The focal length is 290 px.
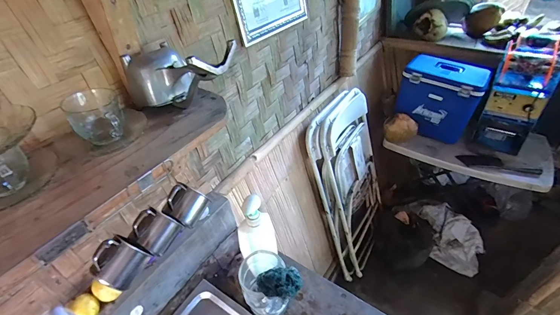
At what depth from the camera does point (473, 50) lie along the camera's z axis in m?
1.596

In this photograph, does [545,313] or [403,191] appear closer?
[545,313]

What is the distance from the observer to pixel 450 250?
160.3 centimetres

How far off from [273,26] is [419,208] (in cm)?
139.5

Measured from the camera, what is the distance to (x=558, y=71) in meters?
1.212

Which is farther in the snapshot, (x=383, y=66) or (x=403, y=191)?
(x=403, y=191)

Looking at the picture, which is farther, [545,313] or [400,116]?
[400,116]

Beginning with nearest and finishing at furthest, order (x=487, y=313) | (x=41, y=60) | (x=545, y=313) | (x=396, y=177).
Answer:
(x=41, y=60) → (x=545, y=313) → (x=487, y=313) → (x=396, y=177)

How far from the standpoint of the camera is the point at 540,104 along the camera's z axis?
1275mm

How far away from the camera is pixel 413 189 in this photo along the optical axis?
6.393 ft

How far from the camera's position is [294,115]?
114.4 centimetres

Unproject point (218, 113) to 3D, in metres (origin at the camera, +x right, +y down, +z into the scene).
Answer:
(-0.121, -0.088, 0.572)

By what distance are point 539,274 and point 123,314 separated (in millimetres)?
1422

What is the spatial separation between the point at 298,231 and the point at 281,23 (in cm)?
81.5

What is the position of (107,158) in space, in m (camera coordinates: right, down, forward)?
(-0.280, 0.001, 0.469)

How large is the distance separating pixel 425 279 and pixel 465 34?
137.3cm

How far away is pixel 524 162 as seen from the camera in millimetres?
1385

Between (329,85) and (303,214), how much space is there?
601 mm

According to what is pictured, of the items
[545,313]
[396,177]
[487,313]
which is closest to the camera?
[545,313]

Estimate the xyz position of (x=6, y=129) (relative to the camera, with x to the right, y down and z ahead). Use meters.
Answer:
(-0.375, -0.038, 0.397)

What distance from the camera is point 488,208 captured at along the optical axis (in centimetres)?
181.9

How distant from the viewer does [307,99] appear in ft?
3.941

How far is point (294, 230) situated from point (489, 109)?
3.481ft
